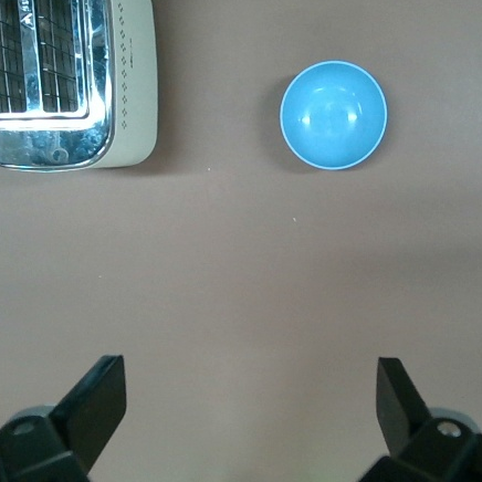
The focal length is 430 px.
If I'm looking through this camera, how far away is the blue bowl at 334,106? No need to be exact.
Depth: 57 cm.
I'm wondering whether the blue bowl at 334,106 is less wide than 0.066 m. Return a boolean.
false
